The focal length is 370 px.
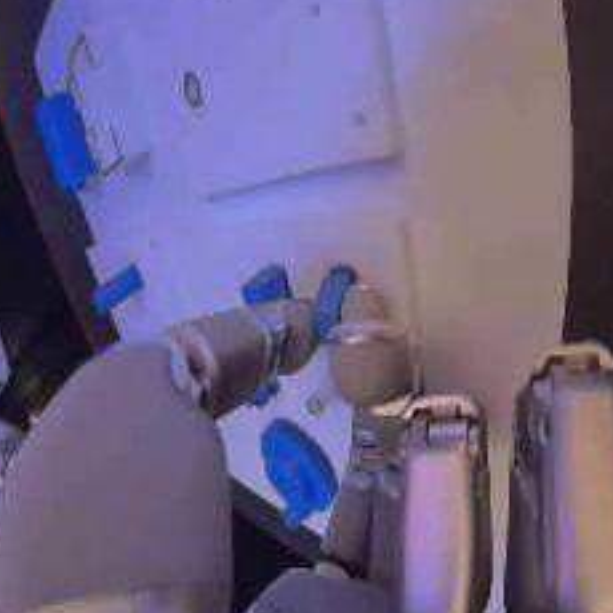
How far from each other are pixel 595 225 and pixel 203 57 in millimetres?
149

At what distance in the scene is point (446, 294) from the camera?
120 mm

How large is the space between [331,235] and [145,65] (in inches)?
4.91

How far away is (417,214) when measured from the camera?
0.116m

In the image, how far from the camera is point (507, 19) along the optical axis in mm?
78

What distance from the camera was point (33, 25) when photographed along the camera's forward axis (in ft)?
0.824

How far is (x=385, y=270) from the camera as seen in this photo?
0.421 ft

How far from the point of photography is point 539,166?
0.088 m

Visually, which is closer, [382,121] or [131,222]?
[382,121]

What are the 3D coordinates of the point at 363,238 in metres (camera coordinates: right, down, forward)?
(0.021, -0.020, 0.130)

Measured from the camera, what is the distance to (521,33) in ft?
0.254

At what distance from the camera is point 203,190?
17.1 cm

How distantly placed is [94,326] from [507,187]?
1.732 ft

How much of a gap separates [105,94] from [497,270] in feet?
0.679

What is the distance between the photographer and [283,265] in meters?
0.159

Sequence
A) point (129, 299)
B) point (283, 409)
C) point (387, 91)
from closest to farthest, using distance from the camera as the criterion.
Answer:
point (387, 91), point (283, 409), point (129, 299)

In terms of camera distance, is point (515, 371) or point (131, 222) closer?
point (515, 371)

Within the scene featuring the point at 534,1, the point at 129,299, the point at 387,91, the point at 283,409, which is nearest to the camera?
the point at 534,1

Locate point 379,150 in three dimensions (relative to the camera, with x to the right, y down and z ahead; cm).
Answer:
(2.3, -3.9, 10.9)

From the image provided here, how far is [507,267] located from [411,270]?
3.3cm

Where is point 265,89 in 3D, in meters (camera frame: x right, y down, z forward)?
(-0.015, -0.064, 0.125)

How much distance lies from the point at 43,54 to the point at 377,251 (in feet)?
1.080

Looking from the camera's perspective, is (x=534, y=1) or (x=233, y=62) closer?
(x=534, y=1)
